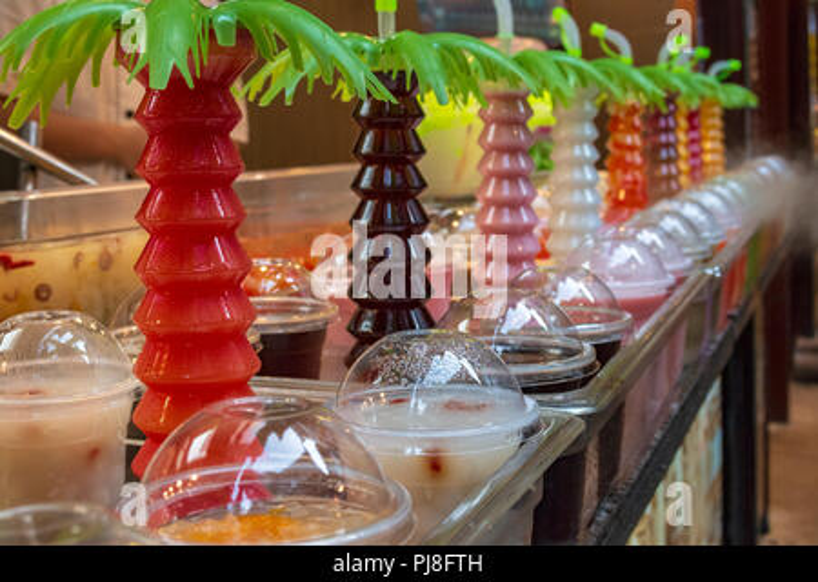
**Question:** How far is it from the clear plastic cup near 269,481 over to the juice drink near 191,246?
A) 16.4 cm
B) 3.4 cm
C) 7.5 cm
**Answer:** A)

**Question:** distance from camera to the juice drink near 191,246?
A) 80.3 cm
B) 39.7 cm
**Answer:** A)

